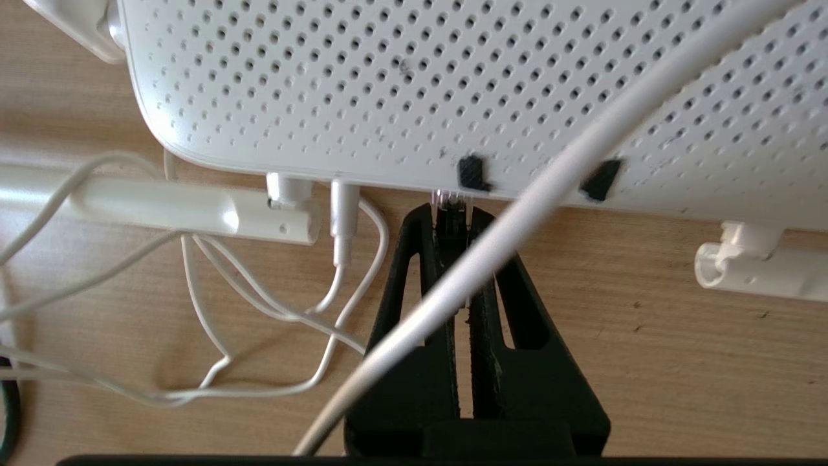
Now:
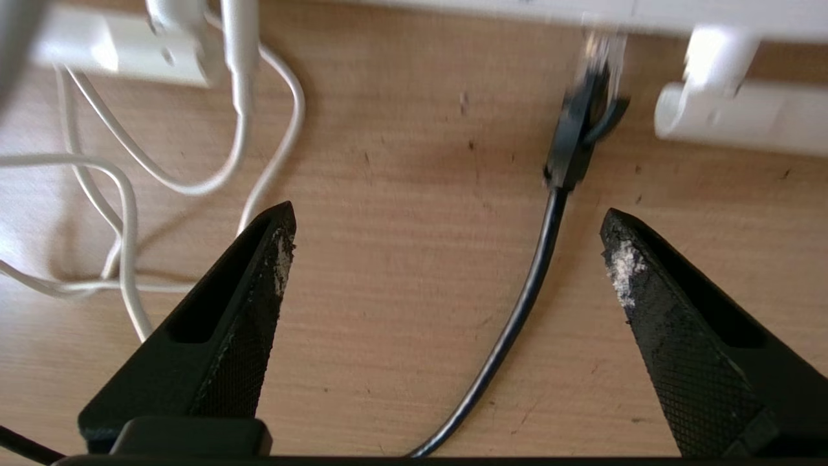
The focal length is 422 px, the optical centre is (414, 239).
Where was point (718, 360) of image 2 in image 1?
on the gripper
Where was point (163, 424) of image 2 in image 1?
on the gripper
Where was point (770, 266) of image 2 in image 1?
[753, 388]
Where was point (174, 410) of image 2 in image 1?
on the gripper
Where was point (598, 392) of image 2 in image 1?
out of view
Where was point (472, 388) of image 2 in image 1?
out of view
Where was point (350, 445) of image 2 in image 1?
out of view
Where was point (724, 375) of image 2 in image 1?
on the gripper
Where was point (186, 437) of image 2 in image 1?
on the gripper
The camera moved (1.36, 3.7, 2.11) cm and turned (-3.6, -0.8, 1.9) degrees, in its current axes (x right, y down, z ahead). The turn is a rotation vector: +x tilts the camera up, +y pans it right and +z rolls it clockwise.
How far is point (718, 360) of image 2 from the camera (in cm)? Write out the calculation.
Match in image 1: it moves with the camera, so can't triangulate
Depth ≈ 7.5 cm
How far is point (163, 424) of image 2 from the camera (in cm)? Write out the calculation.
Match in image 1: it moves with the camera, so can't triangulate
Depth ≈ 5.8 cm
